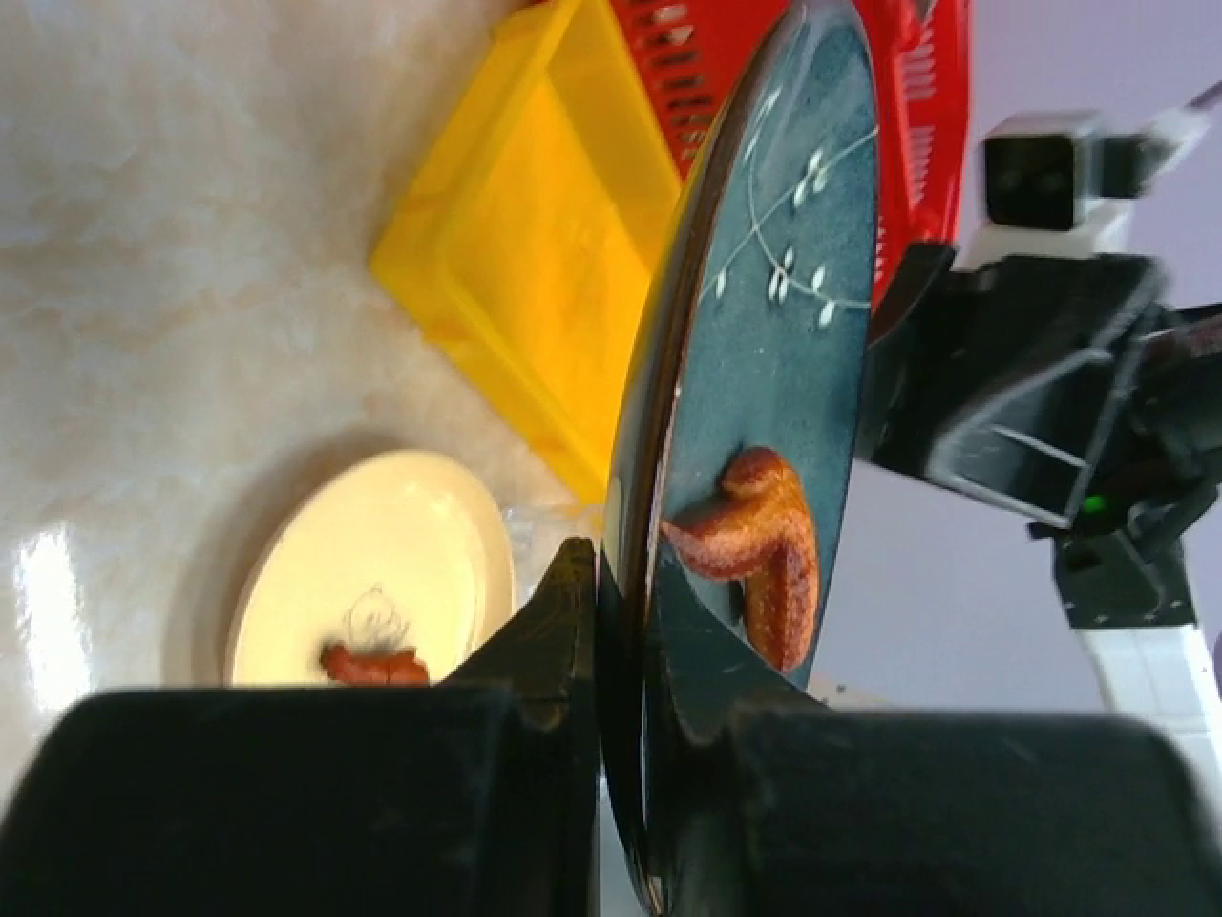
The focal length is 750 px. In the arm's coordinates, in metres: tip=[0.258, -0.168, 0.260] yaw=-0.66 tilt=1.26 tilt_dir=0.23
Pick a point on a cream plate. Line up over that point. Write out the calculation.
Cream plate: pixel (396, 558)
Where the gripper would land: (25, 503)
Offset right in the picture ≈ 0.176 m
Offset up in the picture ≈ -0.047 m
Picture right, in the arm's axes = (cos(yaw), sin(yaw)) = (cos(-0.66), sin(-0.66)) = (0.790, -0.613)
Picture up, in the arm's axes = (-sin(yaw), cos(yaw)) = (0.613, 0.790)
Move = offset right · picture right + offset up · picture up = 0.176 · (0.790, -0.613) + (-0.047) · (0.613, 0.790) = (0.110, -0.145) m
Target = tip + move = (0.258, -0.168) + (0.110, -0.145) = (0.368, -0.313) m
Distance to move = √(0.110² + (-0.145)²) = 0.182 m
Lined up before moving (within 0.02 m)? 0.182 ≥ 0.02, so no
